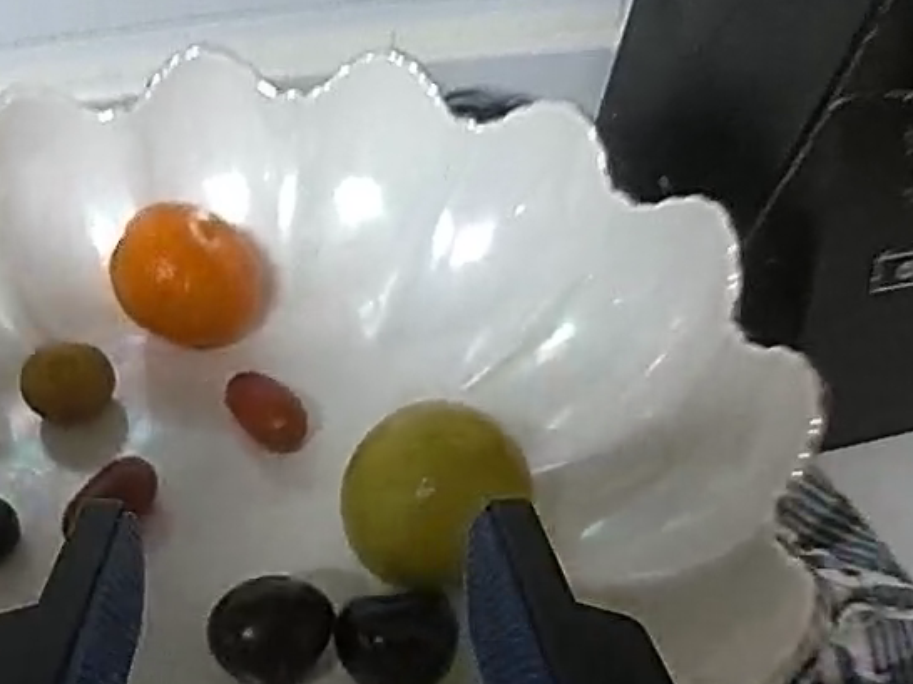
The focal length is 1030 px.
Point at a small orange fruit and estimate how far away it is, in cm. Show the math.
Location: (191, 278)
Endpoints: (117, 241), (261, 313)
Apparent size = sqrt((261 - 117)**2 + (313 - 241)**2) = 161 px
True size ~ 5.0 cm
Depth = focal length * true size / apparent size = 1030 * 5.0 / 161 = 32.0 cm
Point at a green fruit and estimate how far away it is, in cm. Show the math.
Location: (423, 474)
Endpoints: (363, 562), (487, 418)
Apparent size = sqrt((487 - 363)**2 + (562 - 418)**2) = 190 px
True size ~ 4.6 cm
Depth = focal length * true size / apparent size = 1030 * 4.6 / 190 = 24.9 cm
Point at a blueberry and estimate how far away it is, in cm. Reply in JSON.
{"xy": [266, 632], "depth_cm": 22.5}
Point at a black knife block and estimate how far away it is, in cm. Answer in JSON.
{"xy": [795, 52], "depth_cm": 23.3}
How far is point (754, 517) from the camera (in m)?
0.21
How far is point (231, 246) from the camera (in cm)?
32.1
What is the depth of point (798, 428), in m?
0.21
